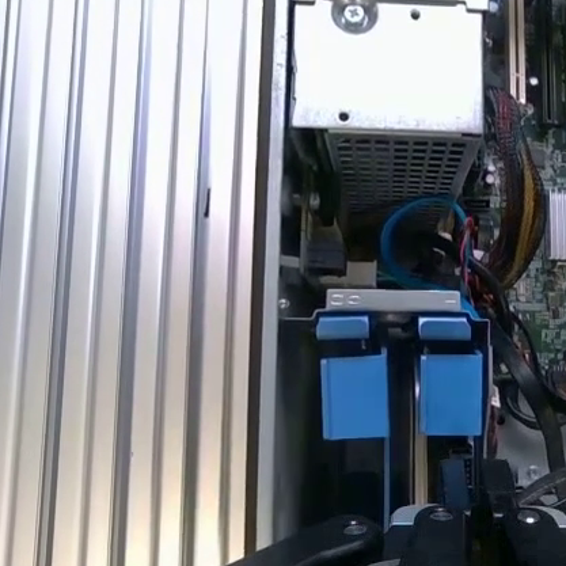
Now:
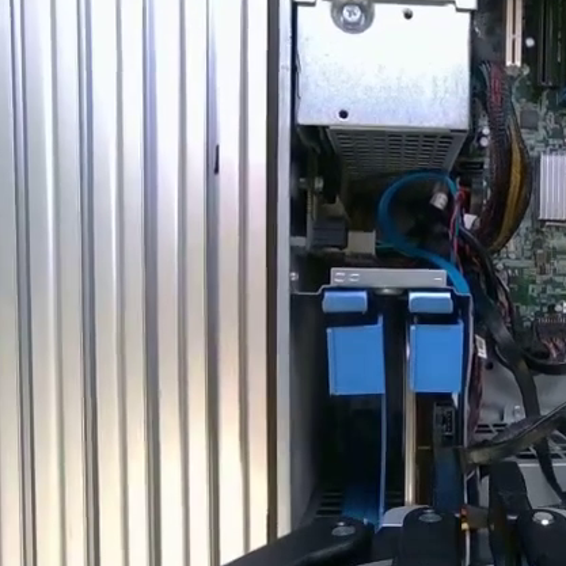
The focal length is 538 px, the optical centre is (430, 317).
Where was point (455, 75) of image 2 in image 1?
[467, 77]
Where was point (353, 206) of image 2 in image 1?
[352, 240]
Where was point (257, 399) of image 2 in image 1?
[241, 462]
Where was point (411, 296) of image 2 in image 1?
[421, 321]
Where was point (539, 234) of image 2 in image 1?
[550, 275]
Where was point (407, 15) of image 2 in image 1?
[415, 16]
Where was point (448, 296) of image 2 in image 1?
[464, 320]
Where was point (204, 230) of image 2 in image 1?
[190, 275]
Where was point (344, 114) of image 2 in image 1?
[344, 117]
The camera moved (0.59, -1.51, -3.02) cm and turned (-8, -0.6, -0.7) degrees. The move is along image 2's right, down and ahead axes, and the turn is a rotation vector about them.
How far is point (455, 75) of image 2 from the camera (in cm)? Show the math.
In image 1: (467, 77)
Lens distortion: small
Corrected for the turn = (467, 77) rotated by (8, 0.6, 0.7) degrees = (479, -19)
Shift in y = -19 − 75 = -94 px
Pixels from centre = -19 − 317 = -336 px
Depth = (focal length × move down − pixels from centre × move ahead) / shift = (538 × (-1.51) − (-336) × (-3.02)) / (-94) = (-812.38 − 1014.72) / (-94) = -1827.1 / (-94) = 19.4 cm
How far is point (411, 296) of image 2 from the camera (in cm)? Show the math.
In image 1: (421, 321)
Lens distortion: small
Corrected for the turn = (421, 321) rotated by (8, 0.6, 0.7) degrees = (427, 245)
Shift in y = 245 − 296 = -51 px
Pixels from centre = 245 − 317 = -72 px
Depth = (focal length × move down − pixels from centre × move ahead) / shift = (538 × (-1.51) − (-72) × (-3.02)) / (-51) = (-812.38 − 217.44) / (-51) = -1029.82 / (-51) = 20.2 cm
